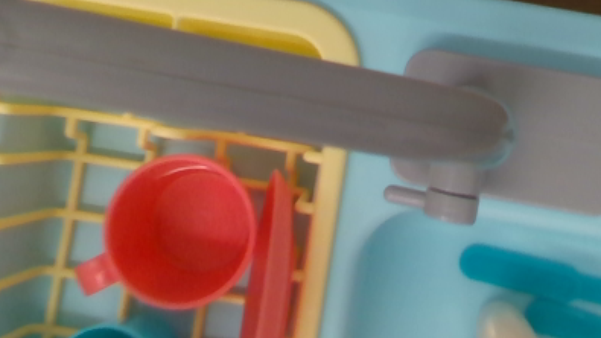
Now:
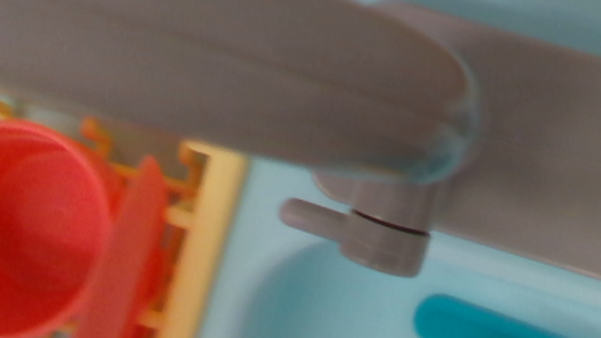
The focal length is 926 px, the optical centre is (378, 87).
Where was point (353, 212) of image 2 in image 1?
[430, 189]
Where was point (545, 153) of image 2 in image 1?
[542, 138]
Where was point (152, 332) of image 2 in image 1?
[298, 285]
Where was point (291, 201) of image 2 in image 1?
[390, 187]
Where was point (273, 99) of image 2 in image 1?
[441, 141]
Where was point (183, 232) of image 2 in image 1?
[309, 216]
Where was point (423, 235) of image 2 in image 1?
[475, 198]
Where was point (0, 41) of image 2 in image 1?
[352, 133]
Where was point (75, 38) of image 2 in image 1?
[377, 129]
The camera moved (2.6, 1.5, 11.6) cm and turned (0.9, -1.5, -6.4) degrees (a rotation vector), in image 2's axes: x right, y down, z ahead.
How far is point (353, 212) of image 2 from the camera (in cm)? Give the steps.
Match in image 1: (430, 189)
Lens distortion: small
Without the rotation = (430, 189) rotated by (-0.9, 1.5, 6.4) degrees = (442, 210)
Shift in x = 442 - 353 = 89 px
Pixels from centre = 442 - 378 = 64 px
Depth = (focal length * move right - pixels from centre * move ahead) / shift = (926 * 2.6 - 64 * 11.6) / 89 = (2407.6 - 742.4) / 89 = 1665.2 / 89 = 18.7 cm
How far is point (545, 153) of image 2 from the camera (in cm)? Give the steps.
Match in image 1: (542, 138)
Lens distortion: small
Without the rotation = (542, 138) rotated by (-0.9, 1.5, 6.4) degrees = (560, 172)
Shift in y = 172 - 153 = 19 px
Pixels from centre = 172 - 87 = 85 px
Depth = (focal length * move down - pixels from centre * move ahead) / shift = (926 * 1.5 - 85 * 11.6) / 19 = (1389 - 986) / 19 = 403 / 19 = 21.2 cm
